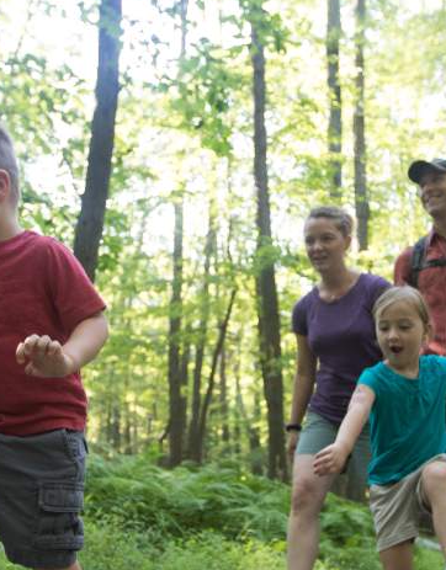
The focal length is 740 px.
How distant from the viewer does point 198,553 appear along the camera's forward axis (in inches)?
200

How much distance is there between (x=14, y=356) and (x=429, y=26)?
14.8 m

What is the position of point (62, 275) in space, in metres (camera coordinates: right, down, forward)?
(-0.63, -0.04, 2.94)

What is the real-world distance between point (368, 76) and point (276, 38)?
347 inches

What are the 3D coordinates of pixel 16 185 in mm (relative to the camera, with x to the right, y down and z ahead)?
(-863, -413, 3161)

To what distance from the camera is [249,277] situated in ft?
51.8

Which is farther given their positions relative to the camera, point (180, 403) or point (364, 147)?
point (180, 403)

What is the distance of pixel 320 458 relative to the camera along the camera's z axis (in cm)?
296

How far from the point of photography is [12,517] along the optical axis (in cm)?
274

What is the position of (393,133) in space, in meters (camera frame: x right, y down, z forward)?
(3.79, -3.34, 16.62)

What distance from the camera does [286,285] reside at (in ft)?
58.4

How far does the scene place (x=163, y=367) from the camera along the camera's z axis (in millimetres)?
24240

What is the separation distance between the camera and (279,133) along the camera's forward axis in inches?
586

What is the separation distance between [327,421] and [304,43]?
13236 mm

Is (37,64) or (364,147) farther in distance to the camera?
(364,147)

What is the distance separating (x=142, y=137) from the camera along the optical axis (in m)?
18.0

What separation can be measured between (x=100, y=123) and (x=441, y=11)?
31.8 feet

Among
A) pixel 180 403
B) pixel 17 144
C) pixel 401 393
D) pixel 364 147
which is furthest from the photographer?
pixel 180 403

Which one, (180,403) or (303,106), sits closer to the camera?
(303,106)

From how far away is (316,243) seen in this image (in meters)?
4.38

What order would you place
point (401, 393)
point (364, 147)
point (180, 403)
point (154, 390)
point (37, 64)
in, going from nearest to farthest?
point (401, 393), point (37, 64), point (364, 147), point (180, 403), point (154, 390)

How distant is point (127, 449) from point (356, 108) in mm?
22389

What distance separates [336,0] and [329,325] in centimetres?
1143
